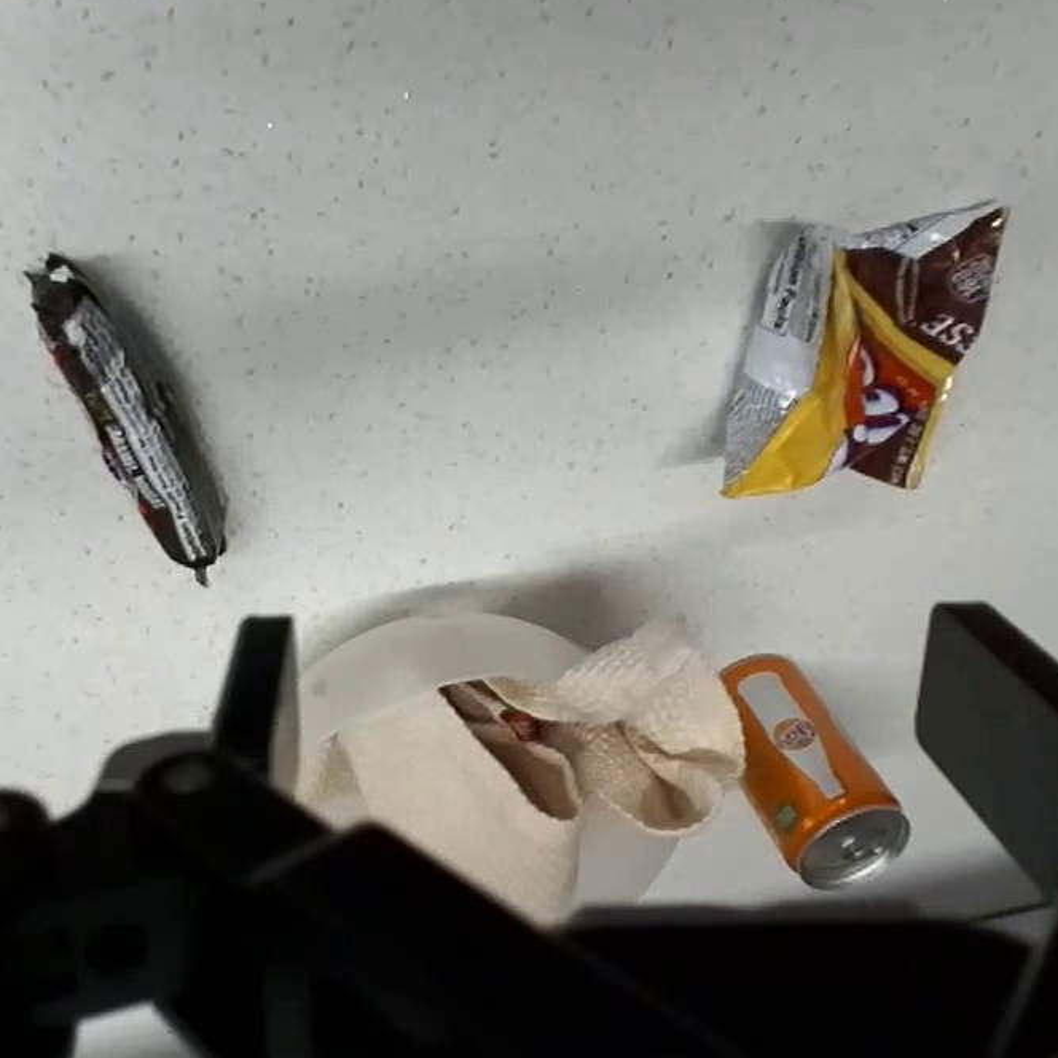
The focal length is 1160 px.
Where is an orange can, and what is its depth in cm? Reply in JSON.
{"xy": [837, 822], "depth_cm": 50.5}
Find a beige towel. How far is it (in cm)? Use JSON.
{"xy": [489, 775], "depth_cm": 45.0}
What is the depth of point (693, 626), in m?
0.564
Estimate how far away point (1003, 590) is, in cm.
59.8
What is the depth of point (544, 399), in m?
0.471
